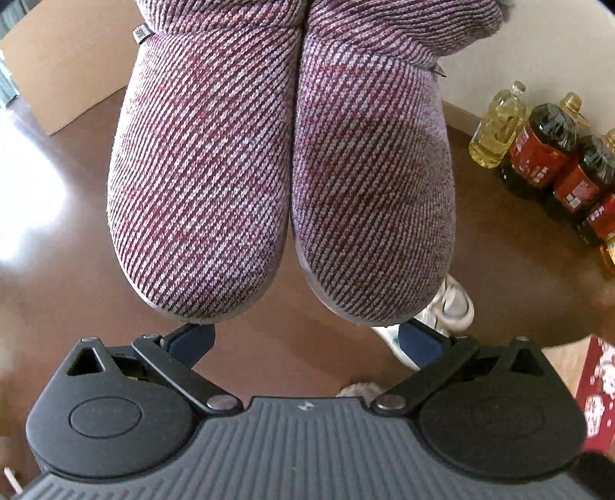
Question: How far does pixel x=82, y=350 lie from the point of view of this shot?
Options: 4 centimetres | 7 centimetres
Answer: 7 centimetres

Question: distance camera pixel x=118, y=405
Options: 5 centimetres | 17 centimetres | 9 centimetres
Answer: 5 centimetres

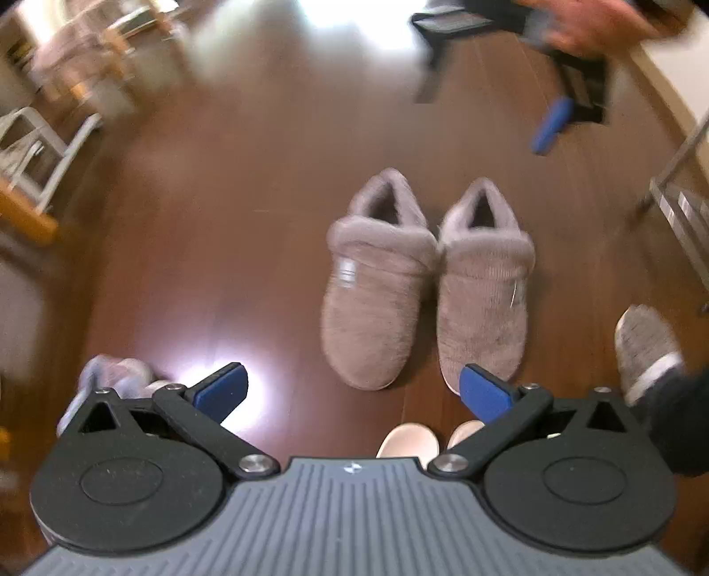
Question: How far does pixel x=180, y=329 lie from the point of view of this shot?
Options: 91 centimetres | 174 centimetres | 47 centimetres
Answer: 47 centimetres

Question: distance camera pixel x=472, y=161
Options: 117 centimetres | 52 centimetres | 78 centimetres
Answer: 52 centimetres

